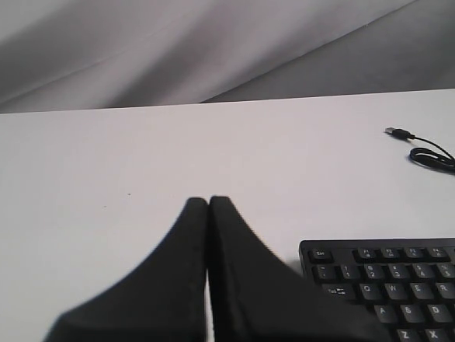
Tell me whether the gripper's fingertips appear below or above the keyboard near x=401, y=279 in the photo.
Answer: Above.
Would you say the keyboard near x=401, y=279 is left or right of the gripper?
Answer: Right.
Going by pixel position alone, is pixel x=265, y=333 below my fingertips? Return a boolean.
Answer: True.
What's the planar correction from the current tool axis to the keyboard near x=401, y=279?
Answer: 15.5 cm right, then 14.2 cm down.
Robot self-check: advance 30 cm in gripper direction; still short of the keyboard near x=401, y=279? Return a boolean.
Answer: False
